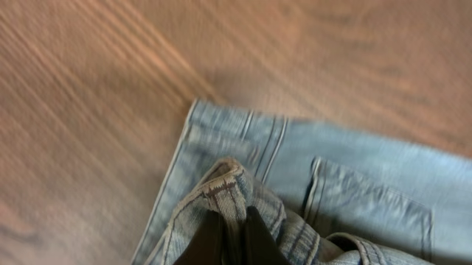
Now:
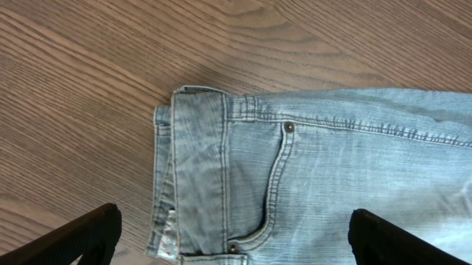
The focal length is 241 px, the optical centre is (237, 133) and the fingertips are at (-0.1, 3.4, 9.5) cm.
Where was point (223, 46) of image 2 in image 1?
[291, 45]
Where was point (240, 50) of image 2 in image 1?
[308, 57]
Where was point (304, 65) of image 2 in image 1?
[379, 100]
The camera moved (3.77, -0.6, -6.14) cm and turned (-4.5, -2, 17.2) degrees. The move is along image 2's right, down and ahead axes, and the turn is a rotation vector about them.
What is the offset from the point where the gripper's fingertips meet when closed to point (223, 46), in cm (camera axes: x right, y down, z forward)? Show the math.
Match in image 1: (291, 45)
Lens distortion: small
Corrected for the turn = (291, 45) rotated by (4.5, 2, -17.2) degrees = (269, 8)
Shift in x = 269 - 223 = 46 px
Pixels from centre = 269 - 237 = 32 px
Depth = (focal length · move right - pixels from centre · move ahead) / shift = (241 · 3.77 - 32 · (-6.14)) / 46 = (908.57 - (-196.48)) / 46 = 1105.05 / 46 = 24.0 cm
Right of the camera = (x - centre x) · depth / focal length = (223 - 237) · 24.0 / 241 = -1.4 cm
Down from the camera = (y - centre y) · depth / focal length = (46 - 133) · 24.0 / 241 = -8.7 cm
From the fingertips = (right, down, depth) - fingertips = (-1.4, -8.7, 24.0) - (-0.1, 3.4, 9.5) = (-1.3, -12.1, 14.5) cm
Is that point where the fingertips would close? no
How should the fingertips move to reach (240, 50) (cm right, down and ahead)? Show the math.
Match in image 1: (308, 57)
Lens distortion: small
Corrected for the turn = (308, 57) rotated by (4.5, 2, -17.2) degrees = (290, 15)
Shift in x = 290 - 240 = 50 px
Pixels from centre = 290 - 237 = 53 px
Depth = (focal length · move right - pixels from centre · move ahead) / shift = (241 · 3.77 - 53 · (-6.14)) / 50 = (908.57 - (-325.42)) / 50 = 1233.99 / 50 = 24.7 cm
Right of the camera = (x - centre x) · depth / focal length = (240 - 237) · 24.7 / 241 = 0.3 cm
Down from the camera = (y - centre y) · depth / focal length = (50 - 133) · 24.7 / 241 = -8.5 cm
From the fingertips = (right, down, depth) - fingertips = (0.3, -8.5, 24.7) - (-0.1, 3.4, 9.5) = (0.4, -11.9, 15.2) cm
Is that point where the fingertips would close? no
